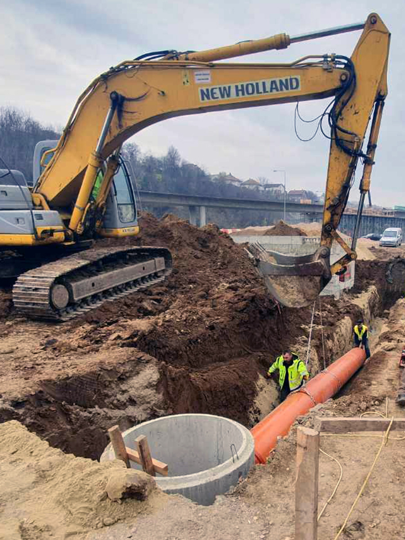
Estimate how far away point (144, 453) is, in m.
3.533
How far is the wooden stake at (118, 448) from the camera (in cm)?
353.6
